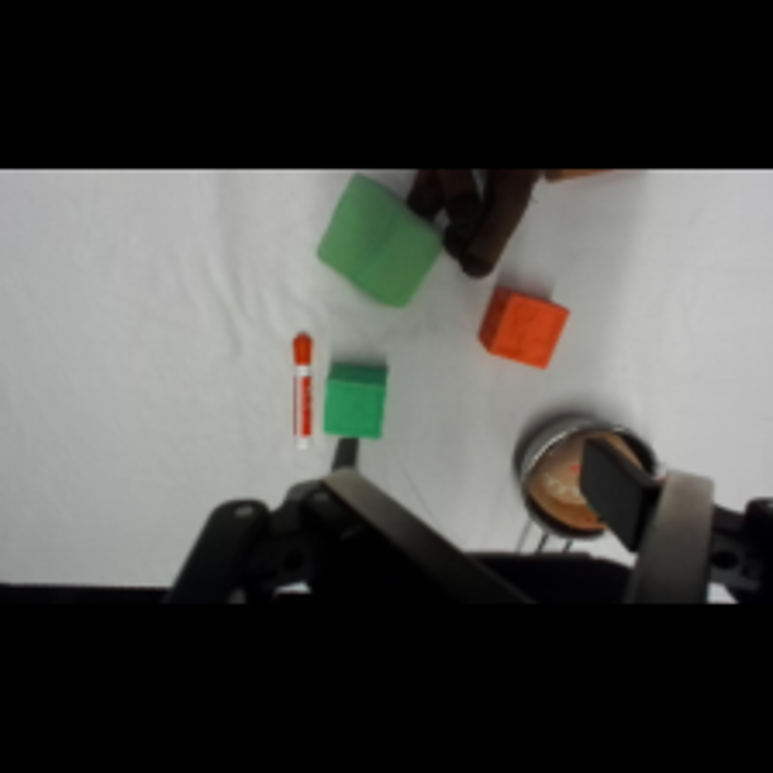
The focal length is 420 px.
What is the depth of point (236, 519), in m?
0.098
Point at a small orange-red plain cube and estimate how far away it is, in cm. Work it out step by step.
Position in the image: (522, 329)
Edges: (486, 316), (558, 340)
Span in pixels = √((558 − 486)² + (340 − 316)²) = 76 px
Actual span ≈ 6.6 cm
Distance from the camera = focal length × actual span ÷ span in pixels = 420 × 6.6 ÷ 76 = 36.5 cm
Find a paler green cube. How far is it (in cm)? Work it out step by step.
Position in the image: (374, 239)
Edges: (337, 214), (426, 274)
Span in pixels = √((426 − 337)² + (274 − 214)²) = 107 px
Actual span ≈ 9.4 cm
Distance from the camera = focal length × actual span ÷ span in pixels = 420 × 9.4 ÷ 107 = 36.9 cm
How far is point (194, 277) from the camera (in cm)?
40.1
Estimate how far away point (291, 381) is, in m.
0.435
